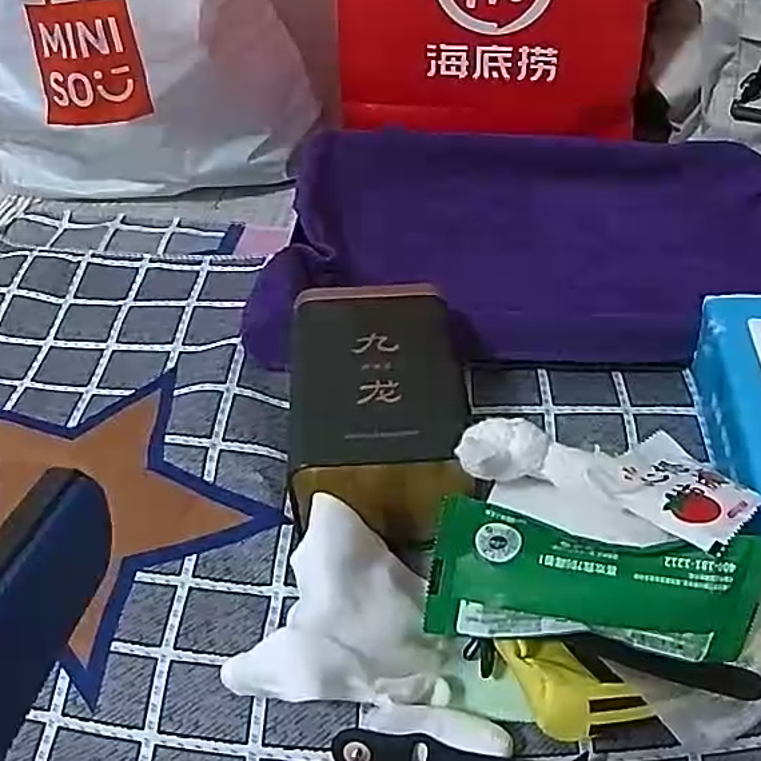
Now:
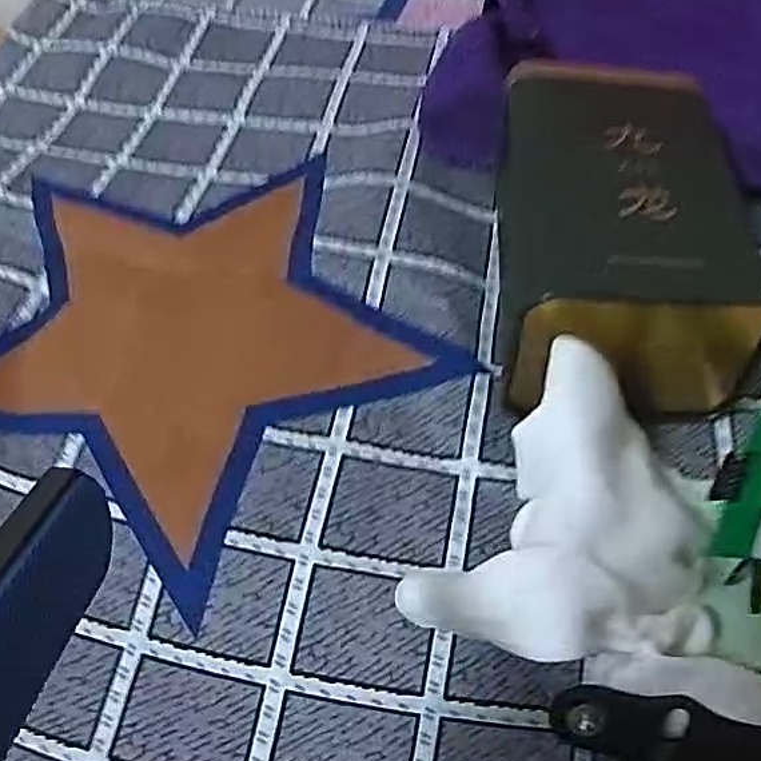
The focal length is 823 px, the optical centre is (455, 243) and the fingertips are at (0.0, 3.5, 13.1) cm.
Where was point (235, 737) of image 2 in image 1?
out of view
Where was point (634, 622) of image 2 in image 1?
[372, 682]
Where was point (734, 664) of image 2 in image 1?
[470, 714]
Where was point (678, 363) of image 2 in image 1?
[429, 503]
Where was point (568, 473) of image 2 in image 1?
[315, 587]
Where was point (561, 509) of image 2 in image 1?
[308, 611]
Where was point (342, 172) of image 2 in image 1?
[187, 383]
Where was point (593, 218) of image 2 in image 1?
[340, 407]
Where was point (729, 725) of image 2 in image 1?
[461, 755]
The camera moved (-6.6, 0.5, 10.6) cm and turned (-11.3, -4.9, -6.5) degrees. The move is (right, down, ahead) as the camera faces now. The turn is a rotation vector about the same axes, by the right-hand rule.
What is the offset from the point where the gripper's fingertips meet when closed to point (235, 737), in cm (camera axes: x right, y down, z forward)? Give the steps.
In image 1: out of view, so can't triangulate
Depth by eye ≈ 18.6 cm
Right of the camera ≈ -5.9 cm
Down from the camera ≈ 13.2 cm
Offset = (right, down, depth) - fingertips = (-5.9, 13.2, 18.6) - (0.0, 3.5, 13.1) = (-5.9, 9.7, 5.5) cm
Would the fingertips close on that exact spot? no
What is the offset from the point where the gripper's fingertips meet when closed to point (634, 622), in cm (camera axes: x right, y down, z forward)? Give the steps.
In image 1: (372, 682)
Lens distortion: too large to triangulate
Depth by eye ≈ 18.6 cm
Right of the camera ≈ 4.5 cm
Down from the camera ≈ 9.4 cm
Offset = (right, down, depth) - fingertips = (4.5, 9.4, 18.6) - (0.0, 3.5, 13.1) = (4.5, 5.9, 5.5) cm
Would the fingertips close on that exact spot? no
